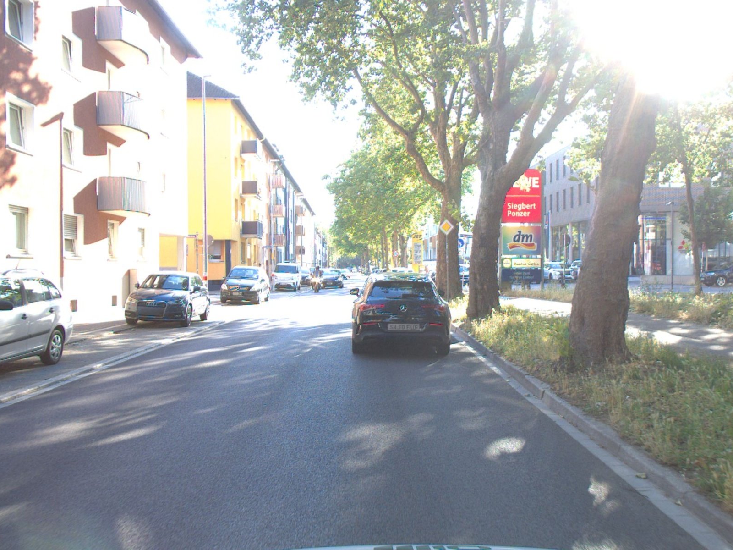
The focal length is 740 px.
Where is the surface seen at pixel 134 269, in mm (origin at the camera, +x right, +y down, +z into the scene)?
(-8871, -206, 28606)

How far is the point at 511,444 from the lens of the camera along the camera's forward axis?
21.4 ft

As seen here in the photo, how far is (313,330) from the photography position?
715 inches

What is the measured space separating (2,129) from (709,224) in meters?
44.8

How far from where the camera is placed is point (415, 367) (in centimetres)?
1166

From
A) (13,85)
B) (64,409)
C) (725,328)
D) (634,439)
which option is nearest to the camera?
(634,439)

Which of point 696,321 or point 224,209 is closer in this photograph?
point 696,321

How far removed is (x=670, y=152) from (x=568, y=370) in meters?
28.6

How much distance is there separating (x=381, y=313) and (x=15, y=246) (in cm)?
1248

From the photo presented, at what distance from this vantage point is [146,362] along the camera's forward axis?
506 inches

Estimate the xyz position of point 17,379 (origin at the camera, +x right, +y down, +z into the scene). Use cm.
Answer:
(-510, 146, 1101)

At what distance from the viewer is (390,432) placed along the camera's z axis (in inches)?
272

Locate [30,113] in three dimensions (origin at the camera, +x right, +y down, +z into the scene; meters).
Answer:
(-9.29, -4.25, 20.77)

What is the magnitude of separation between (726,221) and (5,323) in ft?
159

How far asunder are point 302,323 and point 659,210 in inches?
1876

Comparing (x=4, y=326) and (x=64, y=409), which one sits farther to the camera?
(x=4, y=326)

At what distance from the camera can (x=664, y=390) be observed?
7.58 meters

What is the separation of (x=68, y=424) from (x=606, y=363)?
6195 millimetres

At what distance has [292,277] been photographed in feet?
173

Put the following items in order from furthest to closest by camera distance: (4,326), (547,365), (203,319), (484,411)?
(203,319)
(4,326)
(547,365)
(484,411)

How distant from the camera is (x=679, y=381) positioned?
784cm

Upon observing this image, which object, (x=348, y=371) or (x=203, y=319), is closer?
(x=348, y=371)

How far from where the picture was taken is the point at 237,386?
32.2 ft
